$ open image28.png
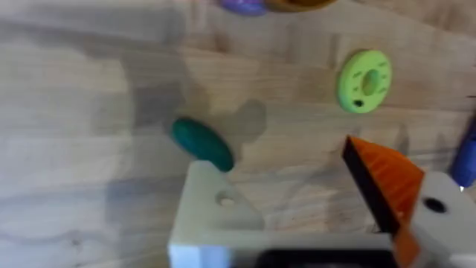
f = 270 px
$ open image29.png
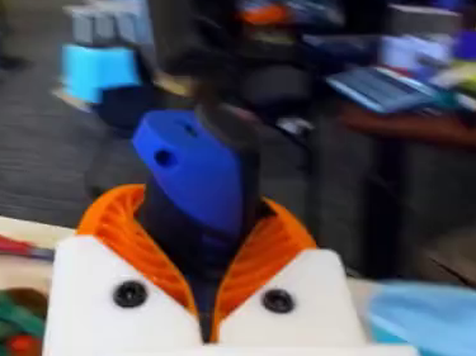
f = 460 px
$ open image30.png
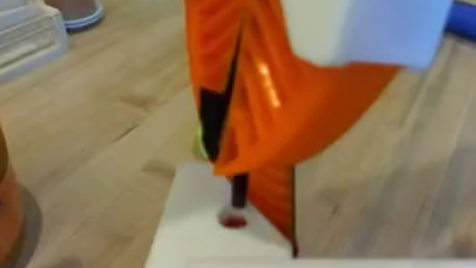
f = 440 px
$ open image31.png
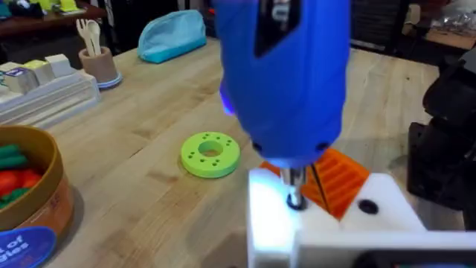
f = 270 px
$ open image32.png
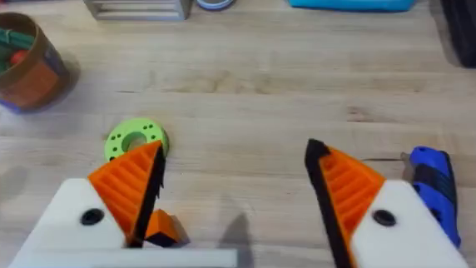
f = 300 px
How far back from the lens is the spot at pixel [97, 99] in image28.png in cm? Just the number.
25.7

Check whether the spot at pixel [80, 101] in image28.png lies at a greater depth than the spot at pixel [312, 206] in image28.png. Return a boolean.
false

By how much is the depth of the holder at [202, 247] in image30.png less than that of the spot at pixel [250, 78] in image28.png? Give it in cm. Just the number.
20.8

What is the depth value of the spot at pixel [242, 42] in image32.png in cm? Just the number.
53.3

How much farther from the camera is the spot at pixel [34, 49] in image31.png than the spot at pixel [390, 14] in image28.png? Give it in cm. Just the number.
223.9

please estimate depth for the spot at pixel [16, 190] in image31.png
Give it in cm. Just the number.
26.4

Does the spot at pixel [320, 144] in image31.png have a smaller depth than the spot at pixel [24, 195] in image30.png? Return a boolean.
true

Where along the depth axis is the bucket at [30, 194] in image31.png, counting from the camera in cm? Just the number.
22.7

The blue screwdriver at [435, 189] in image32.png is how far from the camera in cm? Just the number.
36.1

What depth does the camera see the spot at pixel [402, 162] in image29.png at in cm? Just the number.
157.6

